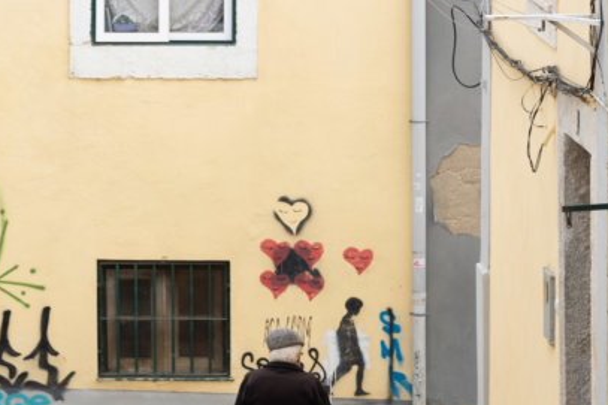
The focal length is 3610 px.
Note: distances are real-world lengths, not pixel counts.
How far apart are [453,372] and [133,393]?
2.64 meters

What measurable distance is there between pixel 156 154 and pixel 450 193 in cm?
243

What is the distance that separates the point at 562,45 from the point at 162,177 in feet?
36.5

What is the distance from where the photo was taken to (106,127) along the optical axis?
2962 cm

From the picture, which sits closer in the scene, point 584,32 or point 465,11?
point 584,32

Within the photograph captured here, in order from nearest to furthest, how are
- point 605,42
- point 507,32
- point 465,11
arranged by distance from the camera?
point 605,42 < point 507,32 < point 465,11

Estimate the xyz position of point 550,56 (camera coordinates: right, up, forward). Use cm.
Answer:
(133, 79, 1949)

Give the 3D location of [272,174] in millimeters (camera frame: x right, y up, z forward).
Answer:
(-257, 232, 29603)

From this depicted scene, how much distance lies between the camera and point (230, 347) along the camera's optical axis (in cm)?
2987

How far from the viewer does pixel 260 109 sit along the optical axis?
2956cm

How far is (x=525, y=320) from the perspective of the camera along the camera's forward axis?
69.5 feet

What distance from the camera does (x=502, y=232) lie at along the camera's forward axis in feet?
74.4

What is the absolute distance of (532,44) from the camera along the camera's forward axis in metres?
20.6

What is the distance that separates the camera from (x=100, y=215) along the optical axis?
97.5 ft

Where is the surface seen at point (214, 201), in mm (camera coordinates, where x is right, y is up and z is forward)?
(-736, 12, 29673)

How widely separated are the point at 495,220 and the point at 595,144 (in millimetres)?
6140

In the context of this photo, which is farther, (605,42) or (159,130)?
(159,130)

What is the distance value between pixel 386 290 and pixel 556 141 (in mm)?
10752

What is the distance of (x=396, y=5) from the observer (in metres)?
29.5

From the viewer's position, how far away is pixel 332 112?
2960cm

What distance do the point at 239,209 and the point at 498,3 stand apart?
22.8ft

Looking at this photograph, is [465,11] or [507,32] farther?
[465,11]

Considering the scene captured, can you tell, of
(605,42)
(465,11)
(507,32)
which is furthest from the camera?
(465,11)
